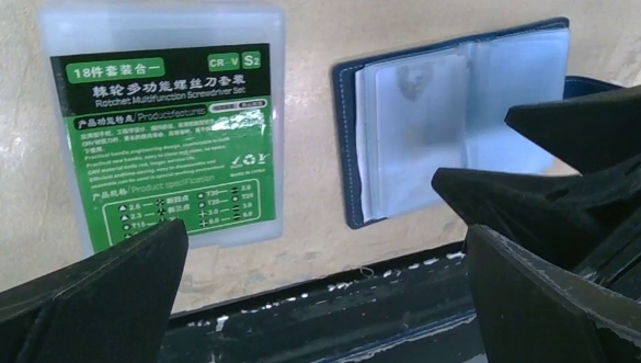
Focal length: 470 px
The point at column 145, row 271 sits 0.122 m from the camera.
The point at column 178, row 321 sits 0.278 m from the camera.
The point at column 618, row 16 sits 0.297 m from the camera.
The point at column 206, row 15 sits 0.169 m from the camera.
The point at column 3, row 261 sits 0.225 m from the camera.
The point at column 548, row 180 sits 0.186 m from the camera.
